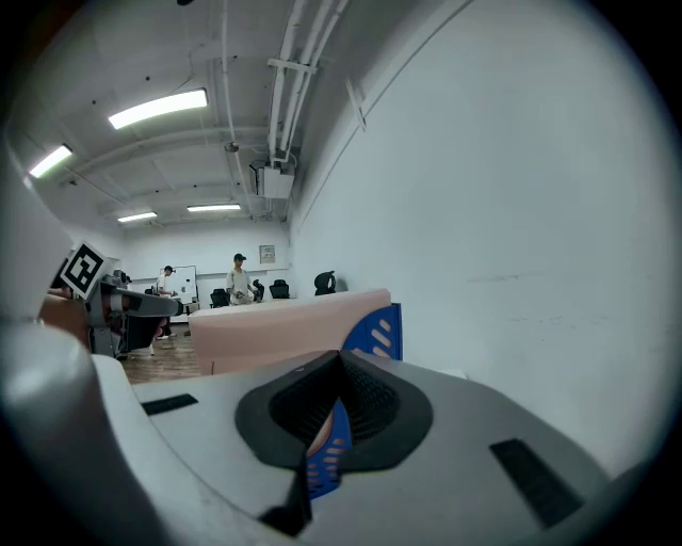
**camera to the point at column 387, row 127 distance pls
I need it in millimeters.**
679

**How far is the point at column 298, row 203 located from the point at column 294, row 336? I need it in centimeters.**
346.4

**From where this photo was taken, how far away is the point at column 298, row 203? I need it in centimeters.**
318.2

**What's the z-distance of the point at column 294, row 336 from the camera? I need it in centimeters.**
16.8

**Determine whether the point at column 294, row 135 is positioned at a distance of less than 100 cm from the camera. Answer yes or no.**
No

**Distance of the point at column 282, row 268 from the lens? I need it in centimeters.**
502.4

